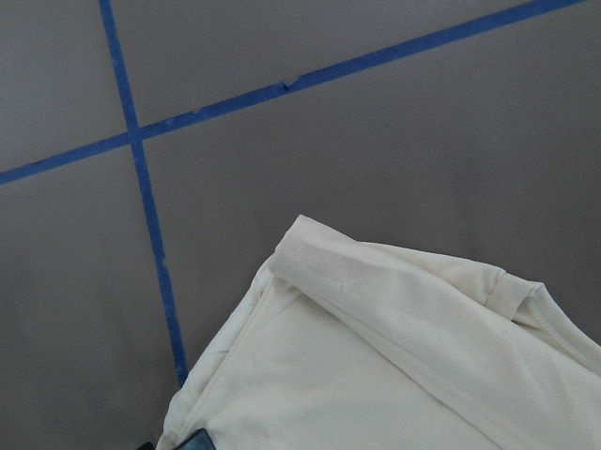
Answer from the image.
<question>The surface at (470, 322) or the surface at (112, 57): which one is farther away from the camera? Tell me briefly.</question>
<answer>I'd go with the surface at (112, 57).</answer>
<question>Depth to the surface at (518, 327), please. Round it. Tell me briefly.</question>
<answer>Roughly 26 cm from the viewpoint.</answer>
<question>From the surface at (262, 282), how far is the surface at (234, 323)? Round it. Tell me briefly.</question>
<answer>Somewhere around 4 cm.</answer>
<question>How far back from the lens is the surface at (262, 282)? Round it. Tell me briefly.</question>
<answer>Approximately 30 cm.</answer>
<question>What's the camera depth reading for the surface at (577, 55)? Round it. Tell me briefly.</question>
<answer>It's roughly 27 cm from the lens.</answer>
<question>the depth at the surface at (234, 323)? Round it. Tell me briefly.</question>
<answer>Around 31 cm.</answer>
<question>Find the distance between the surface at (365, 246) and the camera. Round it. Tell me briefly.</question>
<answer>29 cm.</answer>
